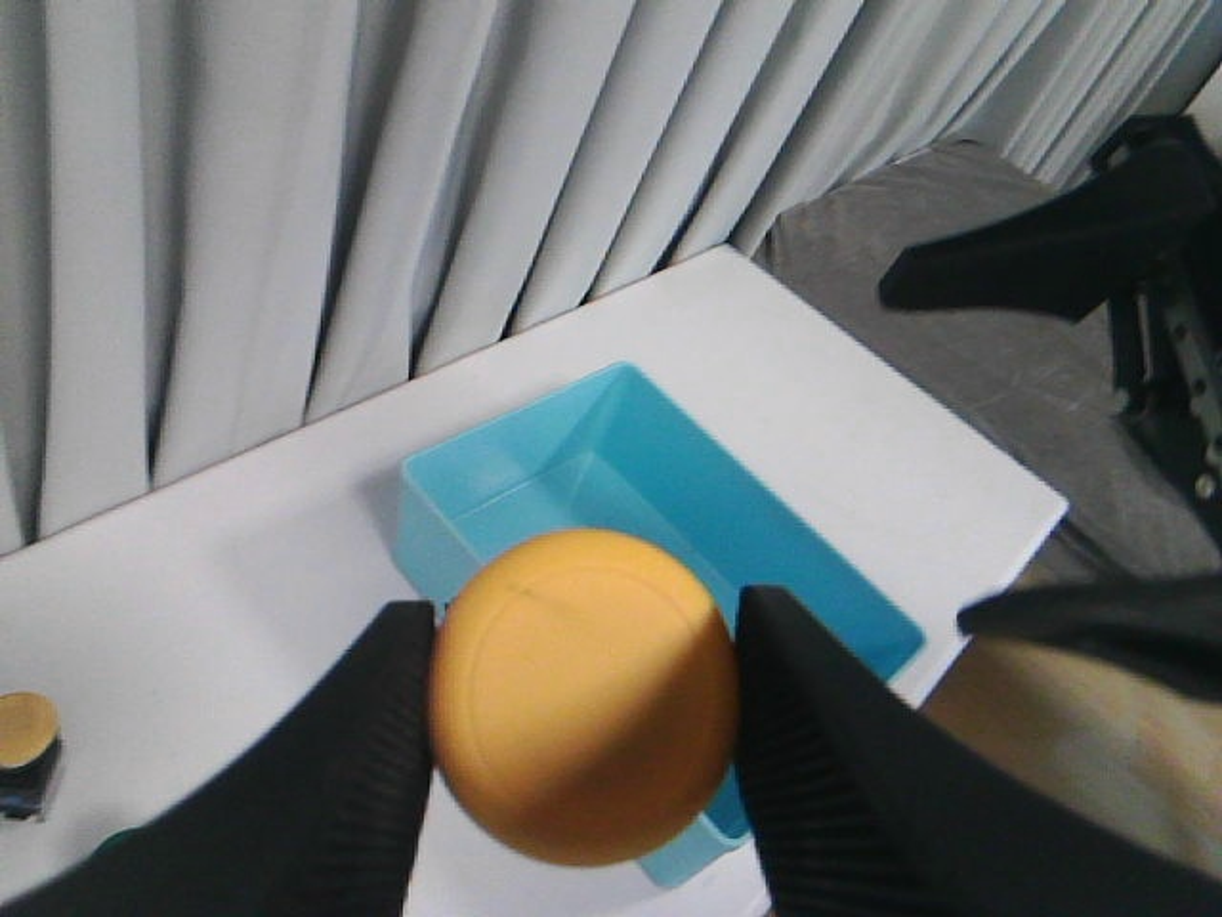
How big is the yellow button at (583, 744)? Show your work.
Real size ≈ 3.7 cm
Endpoints: (583, 530), (583, 864)
Size in pixels = 864 - 530 = 334 px
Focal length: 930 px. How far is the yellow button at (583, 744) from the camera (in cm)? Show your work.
Distance from the camera = focal length * real size / size in pixels = 930 * 3.7 / 334 = 10.3 cm
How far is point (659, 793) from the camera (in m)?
0.104
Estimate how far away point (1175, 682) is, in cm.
20.6
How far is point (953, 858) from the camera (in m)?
0.066
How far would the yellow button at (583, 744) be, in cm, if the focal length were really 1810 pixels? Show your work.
Distance from the camera = focal length * real size / size in pixels = 1810 * 3.7 / 334 = 20.1 cm
